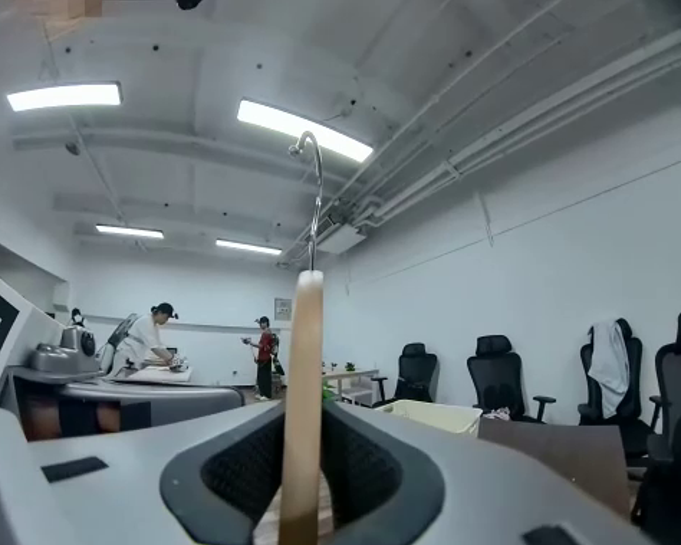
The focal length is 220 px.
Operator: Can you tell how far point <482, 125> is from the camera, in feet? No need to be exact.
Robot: The depth is 7 feet.
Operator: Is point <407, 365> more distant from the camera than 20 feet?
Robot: nope
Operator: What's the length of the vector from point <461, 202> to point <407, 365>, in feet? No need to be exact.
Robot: My estimate is 7 feet.
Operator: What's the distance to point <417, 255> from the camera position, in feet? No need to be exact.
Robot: Approximately 10 feet.
